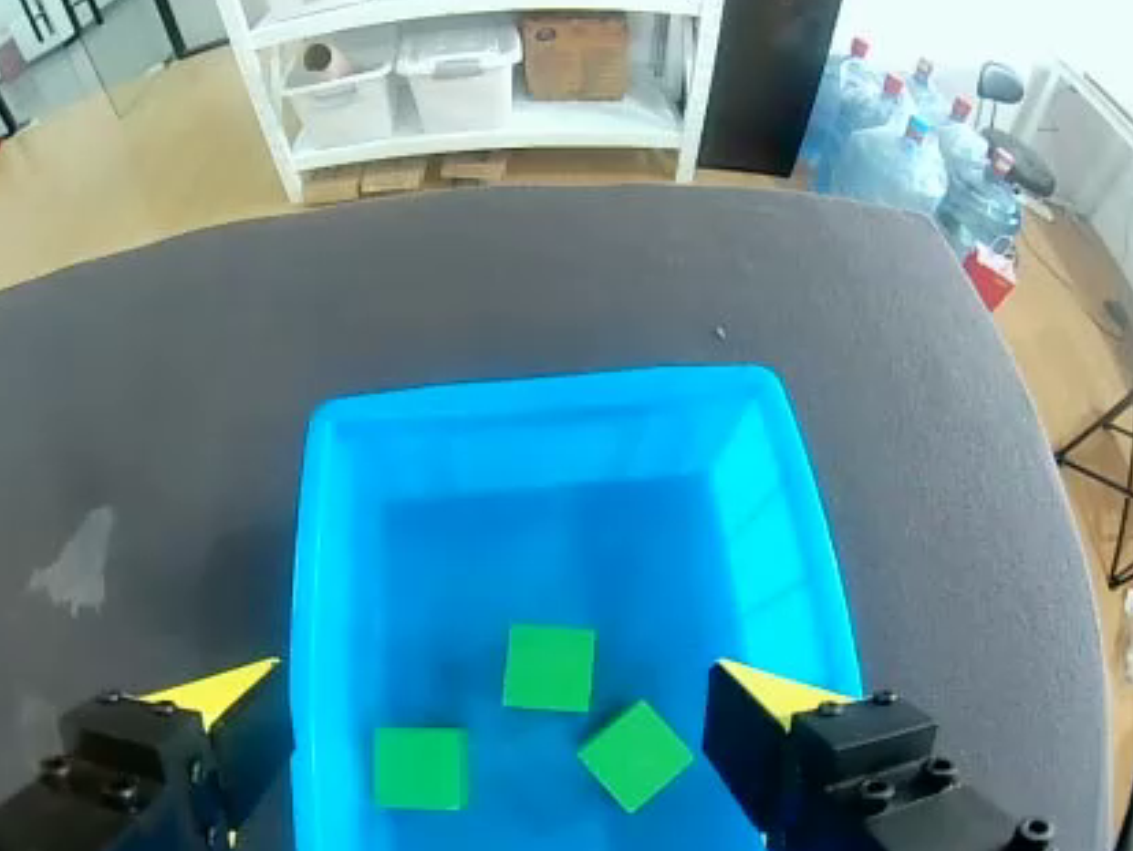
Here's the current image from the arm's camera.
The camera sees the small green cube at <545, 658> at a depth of 19.0 centimetres.
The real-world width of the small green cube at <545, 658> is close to 2.9 centimetres.
